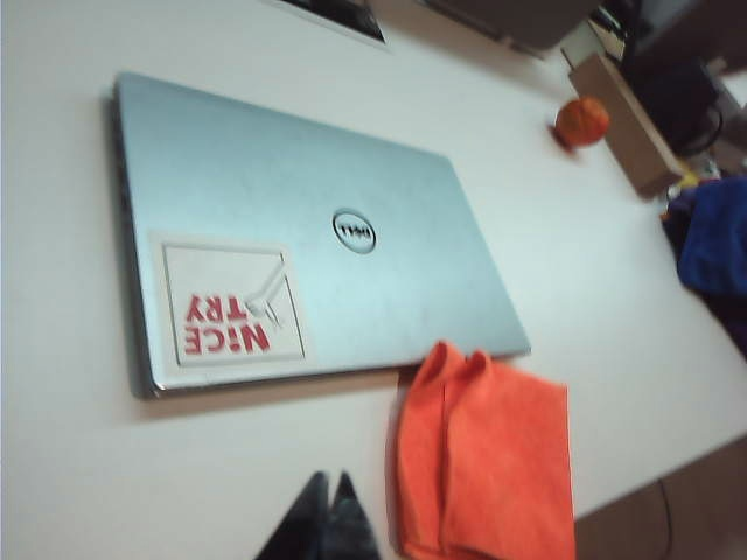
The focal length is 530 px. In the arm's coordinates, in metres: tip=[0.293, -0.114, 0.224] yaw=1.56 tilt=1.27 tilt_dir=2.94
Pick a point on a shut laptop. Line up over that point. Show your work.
Shut laptop: at (293, 223)
Spot straight below the gripper: below the picture
Error right in the picture ≈ 0.039 m
Error up in the picture ≈ 0.245 m
Picture right, in the arm's axes = (cos(yaw), sin(yaw)) = (cos(1.56), sin(1.56)) = (0.011, 1.000)
Picture up, in the arm's axes = (-sin(yaw), cos(yaw)) = (-1.000, 0.011)
Move = error right * picture right + error up * picture up = 0.039 * (0.011, 1.000) + 0.245 * (-1.000, 0.011) = (-0.245, 0.042) m
New position = tip + move = (0.293, -0.114) + (-0.245, 0.042) = (0.048, -0.072) m
Distance to move = sqrt((-0.245)^2 + 0.042^2) = 0.249 m
Lined up before moving (within 0.02 m)? 0.249 >= 0.02, so no
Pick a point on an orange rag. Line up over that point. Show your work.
Orange rag: at (484, 461)
Spot straight below the gripper: below the picture
Error right in the picture ≈ 0.215 m
Error up in the picture ≈ 0.118 m
Picture right, in the arm's axes = (cos(yaw), sin(yaw)) = (cos(1.56), sin(1.56)) = (0.011, 1.000)
Picture up, in the arm's axes = (-sin(yaw), cos(yaw)) = (-1.000, 0.011)
Move = error right * picture right + error up * picture up = 0.215 * (0.011, 1.000) + 0.118 * (-1.000, 0.011) = (-0.116, 0.216) m
New position = tip + move = (0.293, -0.114) + (-0.116, 0.216) = (0.177, 0.102) m
Distance to move = sqrt((-0.116)^2 + 0.216^2) = 0.245 m
Lined up before moving (within 0.02 m)? 0.245 >= 0.02, so no
